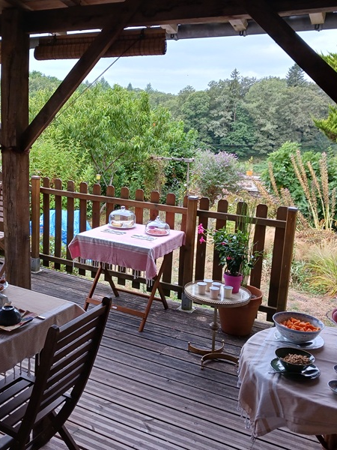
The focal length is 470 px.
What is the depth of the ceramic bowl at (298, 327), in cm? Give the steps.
Edge pixels: (273, 316), (319, 334)
Actual size ≈ 22.3 cm
Apparent size = sqrt((319 - 273)^2 + (334 - 316)^2) = 49 px
Distance = focal length * actual size / apparent size = 470 * 22.3 / 49 = 213.9 cm
